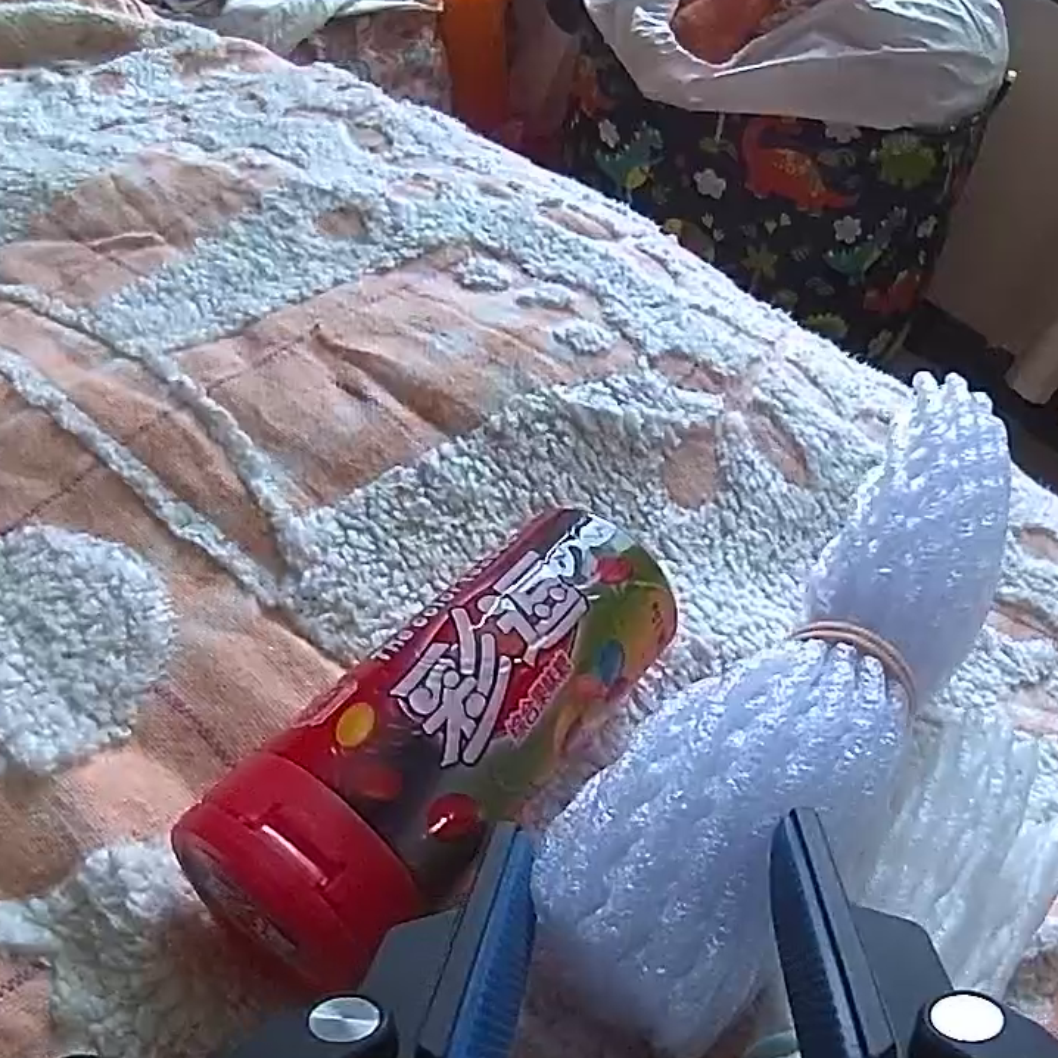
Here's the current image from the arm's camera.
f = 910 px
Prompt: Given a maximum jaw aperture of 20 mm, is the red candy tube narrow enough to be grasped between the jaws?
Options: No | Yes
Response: No

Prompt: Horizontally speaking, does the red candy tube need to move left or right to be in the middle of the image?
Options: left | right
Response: right

